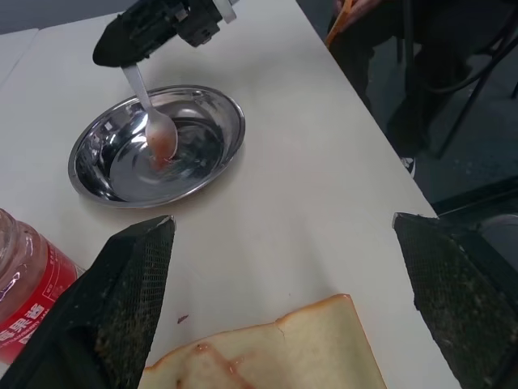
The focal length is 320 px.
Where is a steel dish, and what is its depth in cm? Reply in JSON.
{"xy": [215, 109], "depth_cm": 27.7}
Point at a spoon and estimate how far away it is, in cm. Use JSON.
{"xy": [154, 122], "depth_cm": 26.9}
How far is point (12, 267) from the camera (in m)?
0.14
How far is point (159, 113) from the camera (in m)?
0.28
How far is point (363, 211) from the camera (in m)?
0.22
